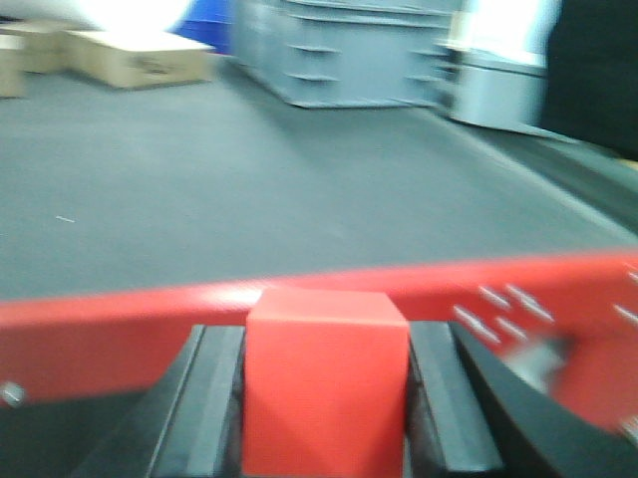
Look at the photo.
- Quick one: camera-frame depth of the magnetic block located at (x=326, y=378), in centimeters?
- approximately 9.6 centimeters
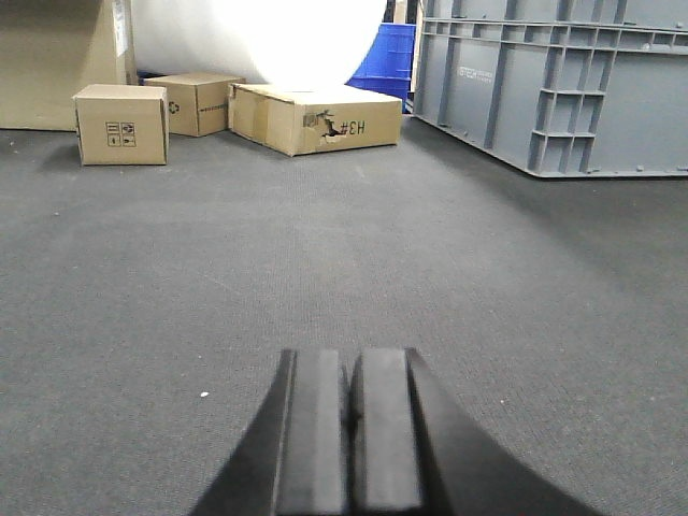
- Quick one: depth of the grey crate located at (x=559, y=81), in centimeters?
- approximately 80.4 centimeters
